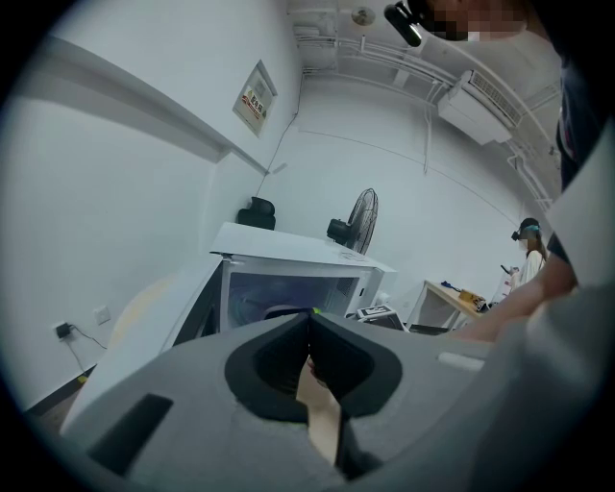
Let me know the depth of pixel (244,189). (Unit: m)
1.285 m
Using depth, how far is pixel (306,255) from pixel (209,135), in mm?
1097 mm
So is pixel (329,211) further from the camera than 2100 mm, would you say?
no
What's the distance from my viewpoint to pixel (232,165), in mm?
1014 mm
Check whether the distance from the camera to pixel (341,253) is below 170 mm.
no
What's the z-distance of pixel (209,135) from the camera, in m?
0.740 m
